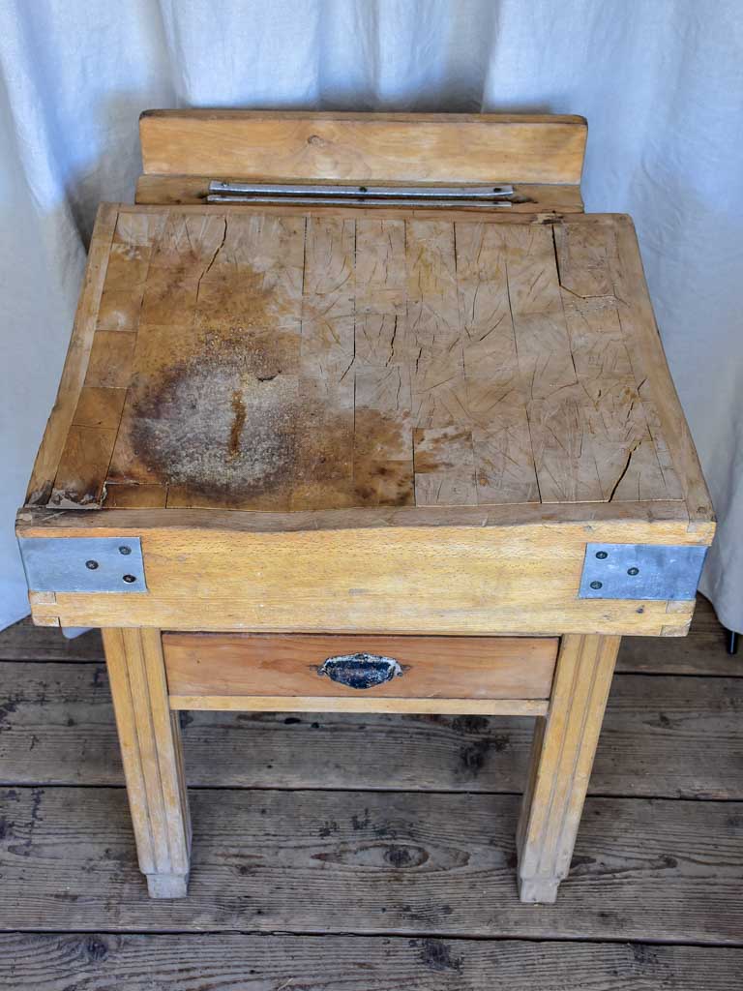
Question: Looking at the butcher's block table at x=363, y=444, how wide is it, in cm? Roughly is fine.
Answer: 70cm

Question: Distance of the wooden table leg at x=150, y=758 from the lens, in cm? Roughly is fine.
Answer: 206cm

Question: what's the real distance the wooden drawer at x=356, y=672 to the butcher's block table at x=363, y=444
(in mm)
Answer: 281mm

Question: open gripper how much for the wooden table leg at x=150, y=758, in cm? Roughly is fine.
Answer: 7cm

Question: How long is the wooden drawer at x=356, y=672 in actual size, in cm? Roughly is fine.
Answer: 43cm

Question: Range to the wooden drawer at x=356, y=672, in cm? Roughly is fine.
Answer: 194cm

